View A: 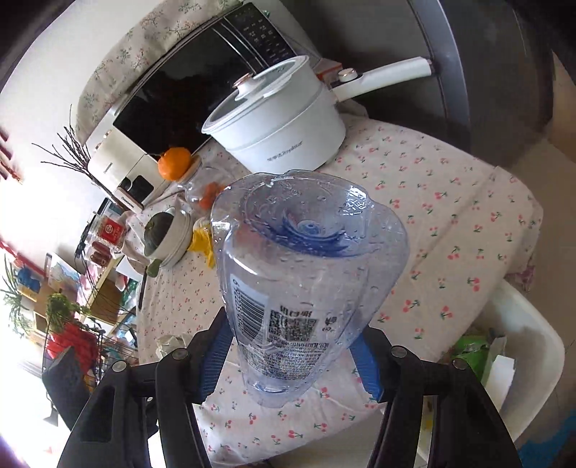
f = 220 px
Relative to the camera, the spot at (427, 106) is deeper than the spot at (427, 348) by 0.181 m.
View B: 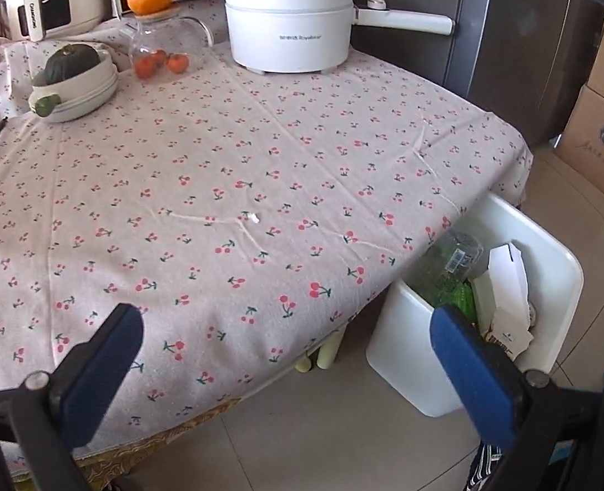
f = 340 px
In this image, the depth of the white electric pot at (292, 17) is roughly 0.427 m.
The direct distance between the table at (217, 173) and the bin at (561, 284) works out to 0.477 m.
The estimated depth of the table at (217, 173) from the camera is 0.362 m.
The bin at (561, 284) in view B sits 0.373 m from the camera.
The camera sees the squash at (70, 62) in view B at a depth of 0.392 m.
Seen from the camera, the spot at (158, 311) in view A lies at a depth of 0.478 m.
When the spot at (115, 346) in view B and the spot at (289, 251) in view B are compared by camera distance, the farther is the spot at (289, 251) in view B.
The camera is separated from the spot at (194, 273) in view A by 0.461 m.
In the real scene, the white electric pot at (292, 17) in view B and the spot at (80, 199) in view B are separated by 0.389 m, point to point.
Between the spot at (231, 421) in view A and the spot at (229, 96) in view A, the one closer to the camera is the spot at (231, 421) in view A.
